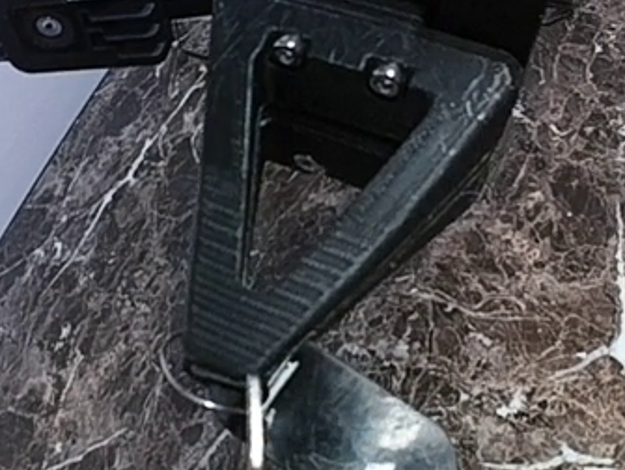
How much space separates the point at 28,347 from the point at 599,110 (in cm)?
49.9

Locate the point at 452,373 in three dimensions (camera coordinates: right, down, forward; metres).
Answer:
(0.082, 0.081, 0.365)

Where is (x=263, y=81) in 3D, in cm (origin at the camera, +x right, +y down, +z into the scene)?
(-1.0, -3.2, 12.9)

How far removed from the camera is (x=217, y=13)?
0.13m

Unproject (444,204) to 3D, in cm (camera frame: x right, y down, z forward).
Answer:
(2.6, -0.6, 12.3)

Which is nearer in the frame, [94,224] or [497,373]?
[497,373]

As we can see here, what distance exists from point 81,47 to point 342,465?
0.13 meters

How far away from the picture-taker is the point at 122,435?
1.390 feet

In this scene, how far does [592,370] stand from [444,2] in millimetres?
278

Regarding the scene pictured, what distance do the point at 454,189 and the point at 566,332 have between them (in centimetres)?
26.6

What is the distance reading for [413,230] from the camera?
117mm

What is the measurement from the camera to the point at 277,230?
1.603 ft

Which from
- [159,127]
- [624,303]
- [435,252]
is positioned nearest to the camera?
[624,303]

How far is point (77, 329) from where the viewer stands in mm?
505

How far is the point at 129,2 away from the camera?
145mm

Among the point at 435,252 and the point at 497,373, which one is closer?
the point at 497,373

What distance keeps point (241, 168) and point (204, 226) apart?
0.01m

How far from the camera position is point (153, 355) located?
0.46m

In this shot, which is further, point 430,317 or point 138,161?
point 138,161

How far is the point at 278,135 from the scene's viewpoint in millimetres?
148

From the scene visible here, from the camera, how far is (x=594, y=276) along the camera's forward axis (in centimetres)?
36.2

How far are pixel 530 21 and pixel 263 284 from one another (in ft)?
0.23

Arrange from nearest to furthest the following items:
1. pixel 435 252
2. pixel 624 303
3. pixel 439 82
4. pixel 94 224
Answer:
pixel 439 82, pixel 624 303, pixel 435 252, pixel 94 224
